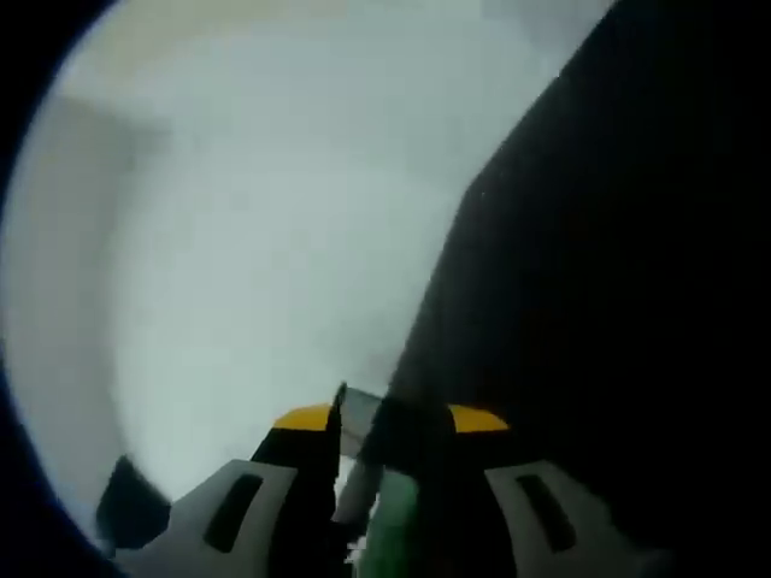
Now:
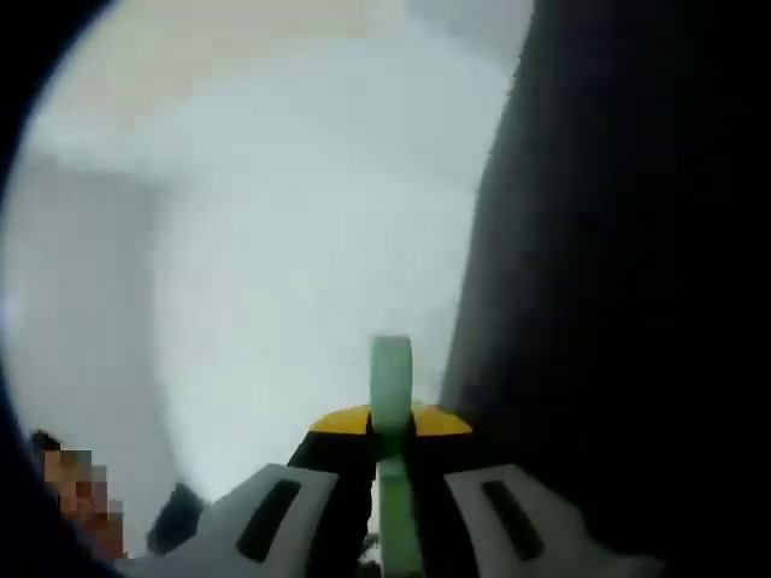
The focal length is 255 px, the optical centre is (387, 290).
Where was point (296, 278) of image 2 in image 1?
[258, 260]
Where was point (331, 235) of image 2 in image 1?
[299, 223]
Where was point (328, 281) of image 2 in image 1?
[288, 268]
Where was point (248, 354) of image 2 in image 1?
[201, 326]
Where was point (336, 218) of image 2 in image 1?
[307, 207]
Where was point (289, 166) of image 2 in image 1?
[272, 145]
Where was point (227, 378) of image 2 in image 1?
[178, 346]
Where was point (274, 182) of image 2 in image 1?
[253, 157]
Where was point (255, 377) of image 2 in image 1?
[206, 349]
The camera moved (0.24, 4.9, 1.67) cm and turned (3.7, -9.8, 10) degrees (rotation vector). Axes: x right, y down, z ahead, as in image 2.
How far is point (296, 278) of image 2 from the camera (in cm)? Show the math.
In image 1: (258, 260)
Lens distortion: too large to triangulate
Estimated depth ≈ 72.5 cm
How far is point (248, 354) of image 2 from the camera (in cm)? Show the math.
In image 1: (201, 326)
Lens distortion: too large to triangulate
Estimated depth ≈ 76.5 cm
